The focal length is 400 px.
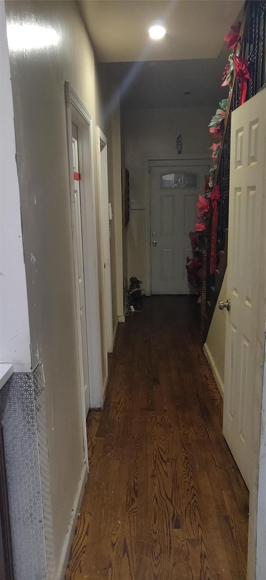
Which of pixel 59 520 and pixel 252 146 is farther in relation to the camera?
pixel 252 146

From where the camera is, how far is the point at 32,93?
1191 mm

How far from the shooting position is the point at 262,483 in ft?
4.29

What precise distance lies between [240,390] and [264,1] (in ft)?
6.29

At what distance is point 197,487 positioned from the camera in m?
2.02

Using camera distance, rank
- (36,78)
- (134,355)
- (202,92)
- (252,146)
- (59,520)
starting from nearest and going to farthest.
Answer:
(36,78) → (59,520) → (252,146) → (134,355) → (202,92)

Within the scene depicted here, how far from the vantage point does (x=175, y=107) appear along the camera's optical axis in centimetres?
533

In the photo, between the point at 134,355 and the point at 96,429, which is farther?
the point at 134,355

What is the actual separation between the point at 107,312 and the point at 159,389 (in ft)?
3.27

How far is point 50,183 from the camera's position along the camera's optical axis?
1.41 m

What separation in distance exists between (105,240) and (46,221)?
2.31 m

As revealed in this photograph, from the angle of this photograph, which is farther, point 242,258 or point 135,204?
point 135,204

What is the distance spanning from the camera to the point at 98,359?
2.68 m

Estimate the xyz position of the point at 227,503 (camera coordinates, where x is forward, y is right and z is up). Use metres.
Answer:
(1.91, 0.46, -1.03)

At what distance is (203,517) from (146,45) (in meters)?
2.66

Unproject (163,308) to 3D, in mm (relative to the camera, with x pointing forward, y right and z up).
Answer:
(5250, 400, -243)

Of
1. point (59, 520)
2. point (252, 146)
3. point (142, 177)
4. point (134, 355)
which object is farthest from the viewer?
point (142, 177)

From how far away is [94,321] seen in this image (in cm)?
261

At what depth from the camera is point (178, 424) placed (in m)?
2.58

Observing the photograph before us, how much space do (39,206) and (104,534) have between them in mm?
1441

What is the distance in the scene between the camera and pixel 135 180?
5.62m

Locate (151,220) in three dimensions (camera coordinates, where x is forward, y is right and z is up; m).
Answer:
(5.73, 0.27, 1.01)

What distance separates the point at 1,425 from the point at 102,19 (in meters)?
2.05
